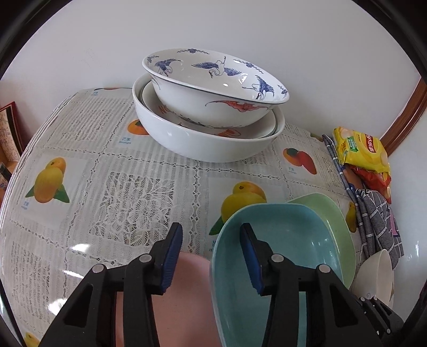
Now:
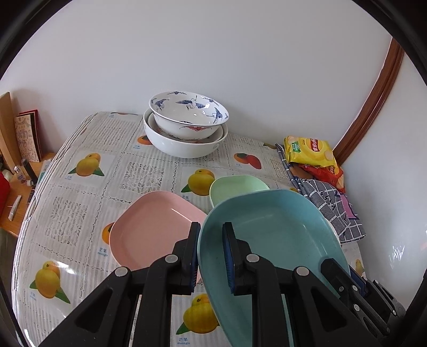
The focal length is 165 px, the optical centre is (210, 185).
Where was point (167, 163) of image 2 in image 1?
[179, 171]
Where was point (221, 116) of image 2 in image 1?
[270, 89]
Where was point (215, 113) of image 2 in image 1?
[258, 84]
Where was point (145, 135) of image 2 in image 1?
[138, 120]
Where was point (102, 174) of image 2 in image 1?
[66, 199]
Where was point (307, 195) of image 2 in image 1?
[367, 215]
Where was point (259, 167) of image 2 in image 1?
[314, 171]
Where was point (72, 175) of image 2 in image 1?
[29, 201]
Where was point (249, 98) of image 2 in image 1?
[298, 70]
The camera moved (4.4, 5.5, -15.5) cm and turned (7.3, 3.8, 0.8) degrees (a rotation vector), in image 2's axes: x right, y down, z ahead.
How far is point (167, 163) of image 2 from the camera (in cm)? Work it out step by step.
Same point in image 1: (179, 171)
Lens distortion: small
Corrected for the turn = (179, 171) rotated by (-7.3, -3.8, -0.8) degrees = (168, 193)
Shift in y = 193 − 163 = 30 px
Pixels from centre = 193 − 185 = 8 px
Depth = (focal length × move down − pixels from centre × move ahead) ÷ shift = (165 × 5.5 − 8 × (-15.5)) ÷ 30 = (907.5 − (-124)) ÷ 30 = 1031.5 ÷ 30 = 34.4 cm
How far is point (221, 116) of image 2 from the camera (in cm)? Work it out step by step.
Same point in image 1: (270, 89)
Lens distortion: too large to triangulate
Depth by eye ≈ 36.7 cm
